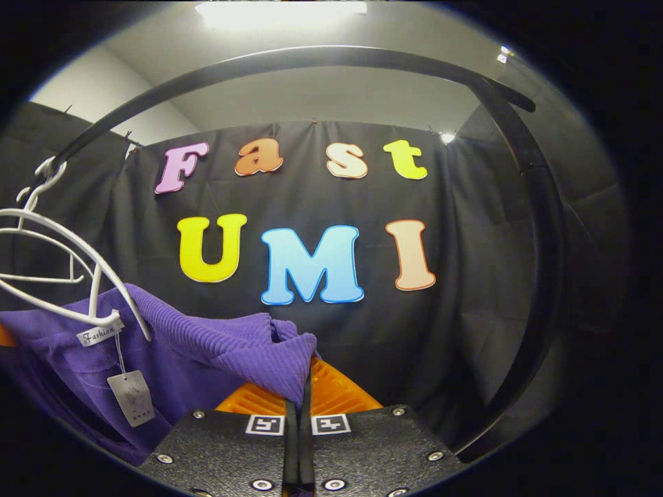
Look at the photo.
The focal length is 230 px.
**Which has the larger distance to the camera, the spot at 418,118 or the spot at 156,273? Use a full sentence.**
Of the spot at 418,118 and the spot at 156,273, the camera is farther from the spot at 418,118.

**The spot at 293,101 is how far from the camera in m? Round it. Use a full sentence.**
The spot at 293,101 appears at a camera distance of 2.0 m.

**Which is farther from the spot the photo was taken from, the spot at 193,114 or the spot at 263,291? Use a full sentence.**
Of the spot at 193,114 and the spot at 263,291, the more distant from the viewpoint is the spot at 193,114.

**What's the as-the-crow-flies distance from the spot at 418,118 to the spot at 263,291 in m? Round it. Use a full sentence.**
The real-world distance between the spot at 418,118 and the spot at 263,291 is approximately 3.0 m.

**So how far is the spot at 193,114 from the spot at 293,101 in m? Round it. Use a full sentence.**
The distance from the spot at 193,114 to the spot at 293,101 is 1.2 m.

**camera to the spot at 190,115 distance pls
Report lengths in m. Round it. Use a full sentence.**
The distance between the camera and the spot at 190,115 comes out to 1.8 m.

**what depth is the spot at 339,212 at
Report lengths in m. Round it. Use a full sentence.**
The spot at 339,212 sits 0.8 m from the camera.

